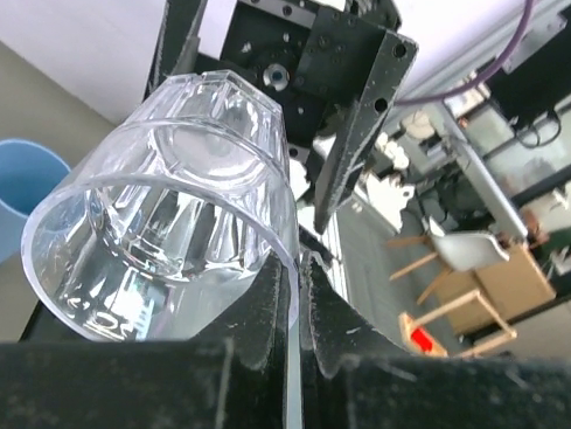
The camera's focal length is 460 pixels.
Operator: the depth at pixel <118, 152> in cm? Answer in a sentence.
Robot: The camera sees pixel <118, 152> at a depth of 13 cm.
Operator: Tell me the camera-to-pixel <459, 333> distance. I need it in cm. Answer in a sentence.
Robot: Measured from the camera, pixel <459, 333> is 416 cm away.
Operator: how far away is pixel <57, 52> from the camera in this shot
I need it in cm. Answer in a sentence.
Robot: In this image, the depth of pixel <57, 52> is roughly 71 cm.
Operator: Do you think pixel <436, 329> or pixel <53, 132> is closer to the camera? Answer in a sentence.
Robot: Between pixel <436, 329> and pixel <53, 132>, the lens is nearest to pixel <53, 132>.
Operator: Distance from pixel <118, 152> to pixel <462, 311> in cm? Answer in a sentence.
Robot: Between pixel <462, 311> and pixel <118, 152>, the distance is 424 cm.
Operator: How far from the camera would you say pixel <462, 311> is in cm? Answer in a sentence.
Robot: From the viewpoint of this photo, pixel <462, 311> is 396 cm away.
